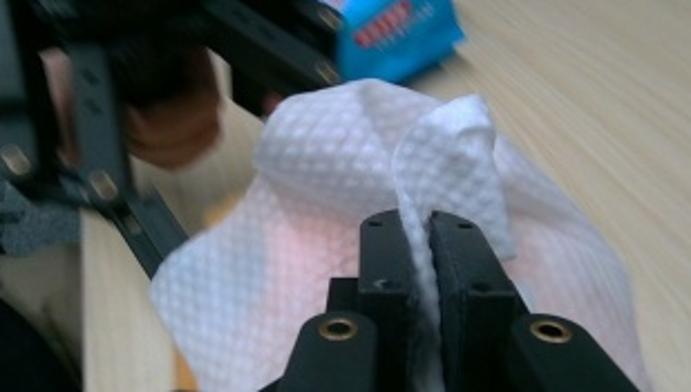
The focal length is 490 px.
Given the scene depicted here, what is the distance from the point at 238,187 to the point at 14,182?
0.535ft

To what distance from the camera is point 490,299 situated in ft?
0.23

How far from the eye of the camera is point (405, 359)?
7.3 cm

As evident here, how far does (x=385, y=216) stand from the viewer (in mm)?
97

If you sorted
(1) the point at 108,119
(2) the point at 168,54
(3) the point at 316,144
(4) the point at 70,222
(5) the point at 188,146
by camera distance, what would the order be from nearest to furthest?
1. (3) the point at 316,144
2. (1) the point at 108,119
3. (2) the point at 168,54
4. (5) the point at 188,146
5. (4) the point at 70,222

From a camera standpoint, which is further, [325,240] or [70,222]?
[70,222]

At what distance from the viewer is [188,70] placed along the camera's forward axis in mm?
198

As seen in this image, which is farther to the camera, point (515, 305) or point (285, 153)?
point (285, 153)

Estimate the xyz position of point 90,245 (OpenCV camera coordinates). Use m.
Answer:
(-0.137, 0.027, 0.267)

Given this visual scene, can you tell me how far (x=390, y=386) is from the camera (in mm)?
74

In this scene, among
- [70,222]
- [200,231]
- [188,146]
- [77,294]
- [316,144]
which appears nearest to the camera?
[316,144]

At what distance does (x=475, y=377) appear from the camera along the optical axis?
0.07 metres

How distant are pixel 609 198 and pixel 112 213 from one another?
0.24 meters

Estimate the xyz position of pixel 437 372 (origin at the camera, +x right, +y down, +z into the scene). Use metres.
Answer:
(0.016, 0.030, 0.081)

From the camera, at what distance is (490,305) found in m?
0.07

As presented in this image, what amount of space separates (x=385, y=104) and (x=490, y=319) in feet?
0.19

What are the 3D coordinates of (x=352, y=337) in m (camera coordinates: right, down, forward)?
(0.001, 0.019, 0.066)

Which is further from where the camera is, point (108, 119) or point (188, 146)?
point (188, 146)

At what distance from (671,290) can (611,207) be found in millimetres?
55

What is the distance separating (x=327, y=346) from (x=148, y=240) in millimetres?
80

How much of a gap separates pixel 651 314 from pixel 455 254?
18.1cm

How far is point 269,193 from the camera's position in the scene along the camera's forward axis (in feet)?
0.38

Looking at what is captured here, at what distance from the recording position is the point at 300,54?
0.525ft
